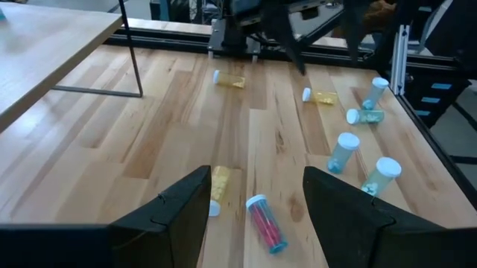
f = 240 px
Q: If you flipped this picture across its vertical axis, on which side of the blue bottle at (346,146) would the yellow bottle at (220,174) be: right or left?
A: right
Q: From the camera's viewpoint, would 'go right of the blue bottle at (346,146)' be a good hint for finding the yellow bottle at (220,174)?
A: no
